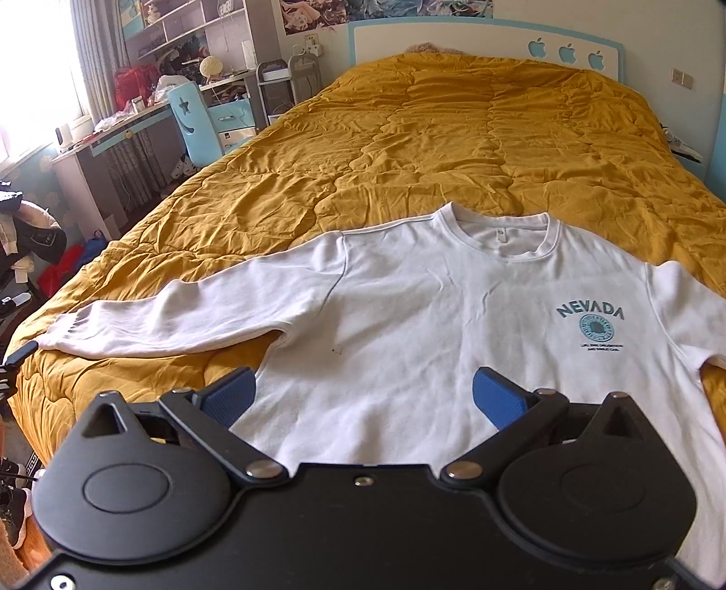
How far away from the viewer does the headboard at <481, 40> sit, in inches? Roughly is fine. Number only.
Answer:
52
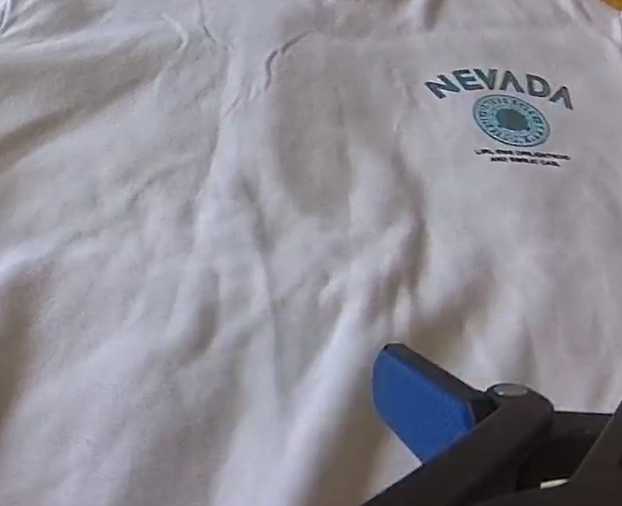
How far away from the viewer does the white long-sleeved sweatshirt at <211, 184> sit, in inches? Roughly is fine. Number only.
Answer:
12
